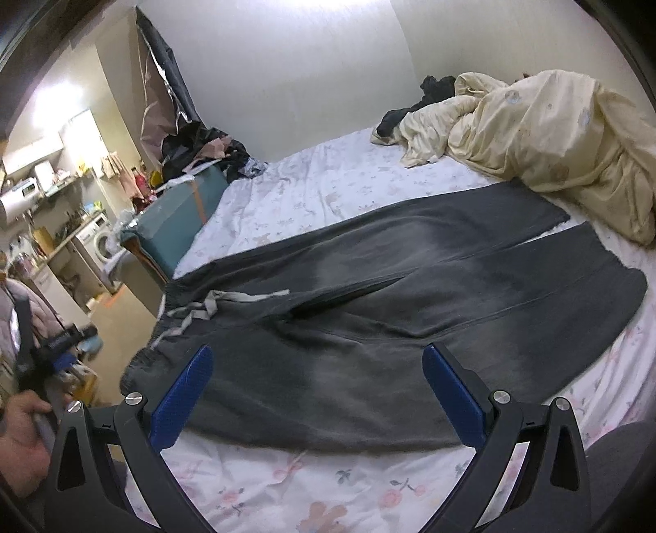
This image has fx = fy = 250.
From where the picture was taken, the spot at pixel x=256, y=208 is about 84 cm away.
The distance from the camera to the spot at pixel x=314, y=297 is 36 cm.
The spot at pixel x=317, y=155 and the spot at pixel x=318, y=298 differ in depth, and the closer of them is the spot at pixel x=318, y=298.
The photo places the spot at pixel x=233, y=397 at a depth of 28 cm.
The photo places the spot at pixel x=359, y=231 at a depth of 52 cm.
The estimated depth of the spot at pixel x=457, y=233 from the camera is 41 cm.
